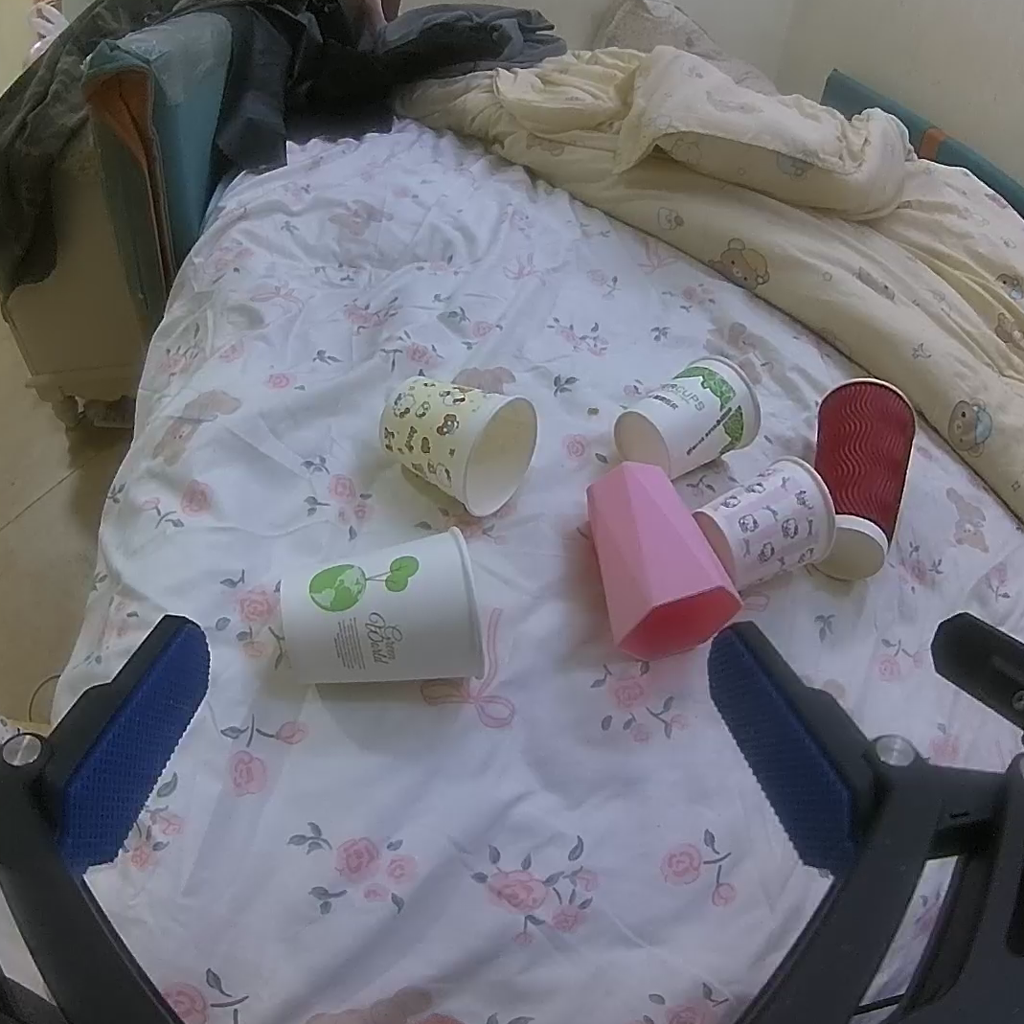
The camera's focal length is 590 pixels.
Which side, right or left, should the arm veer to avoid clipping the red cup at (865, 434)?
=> left
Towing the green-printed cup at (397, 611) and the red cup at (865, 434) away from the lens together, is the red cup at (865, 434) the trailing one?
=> no
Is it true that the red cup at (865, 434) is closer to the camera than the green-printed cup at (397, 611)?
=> no
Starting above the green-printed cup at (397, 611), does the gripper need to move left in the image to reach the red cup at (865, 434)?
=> no
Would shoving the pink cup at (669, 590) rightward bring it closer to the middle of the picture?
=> no
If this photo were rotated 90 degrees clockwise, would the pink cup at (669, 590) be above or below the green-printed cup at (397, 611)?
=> below
